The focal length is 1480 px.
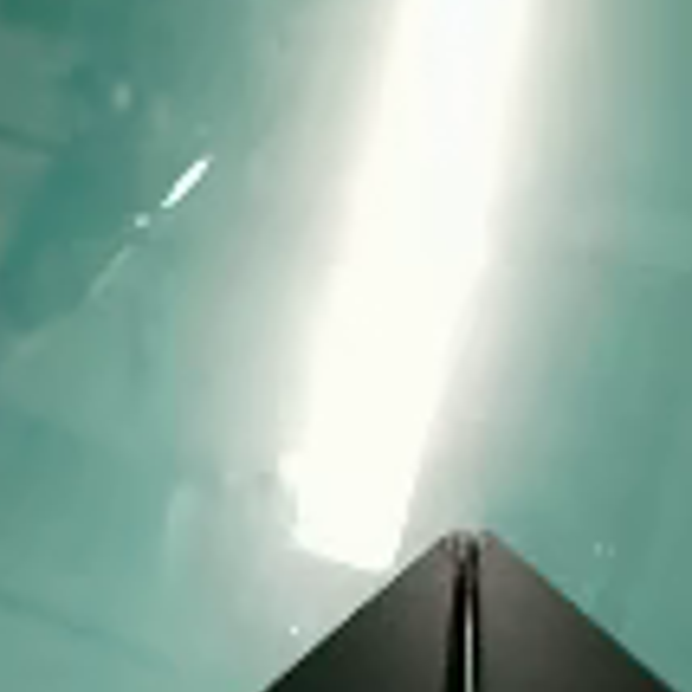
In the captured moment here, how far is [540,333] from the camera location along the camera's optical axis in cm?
30.5

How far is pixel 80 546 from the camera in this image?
1.152ft

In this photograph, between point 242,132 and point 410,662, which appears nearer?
point 410,662

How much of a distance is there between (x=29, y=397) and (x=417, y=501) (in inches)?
3.80

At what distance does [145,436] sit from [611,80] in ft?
0.433

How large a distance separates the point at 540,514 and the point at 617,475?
0.019m

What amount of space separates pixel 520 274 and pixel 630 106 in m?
0.041

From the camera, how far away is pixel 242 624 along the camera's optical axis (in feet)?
1.112

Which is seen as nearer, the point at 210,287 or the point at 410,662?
the point at 410,662

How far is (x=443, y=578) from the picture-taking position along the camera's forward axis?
14.9 cm

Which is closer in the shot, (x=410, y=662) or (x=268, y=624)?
(x=410, y=662)

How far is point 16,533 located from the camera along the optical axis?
357mm

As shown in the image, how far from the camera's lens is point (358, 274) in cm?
31.7

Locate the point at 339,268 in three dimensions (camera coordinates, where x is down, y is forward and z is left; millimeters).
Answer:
(-17, 318, 1)

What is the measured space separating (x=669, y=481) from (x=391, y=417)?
0.061 m

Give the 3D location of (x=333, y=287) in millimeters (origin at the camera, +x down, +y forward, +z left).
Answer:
(-13, 320, 3)

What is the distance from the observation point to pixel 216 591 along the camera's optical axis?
34.0cm

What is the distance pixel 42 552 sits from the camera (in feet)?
1.164

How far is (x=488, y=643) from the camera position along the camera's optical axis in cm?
13.4

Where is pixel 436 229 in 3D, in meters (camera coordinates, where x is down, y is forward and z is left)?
(-0.024, 0.309, -0.019)

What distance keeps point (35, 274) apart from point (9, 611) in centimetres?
8.3
